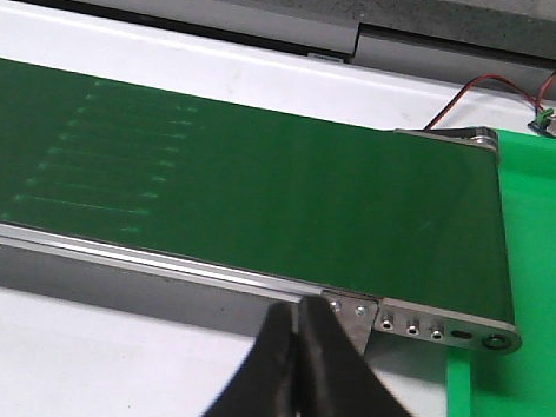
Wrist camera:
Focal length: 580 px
**I need to know if the point at column 83, row 42 is closer than 950 millimeters to the camera. Reply YES or NO.**
YES

**So how far away from us is the point at column 149, row 138 in this picture?**
396 millimeters

**Which is further off, the point at column 137, row 220 or the point at column 59, row 24?**
the point at column 59, row 24

**quick check: the point at column 117, row 257 or the point at column 346, row 11 closer to cam?**
the point at column 117, row 257

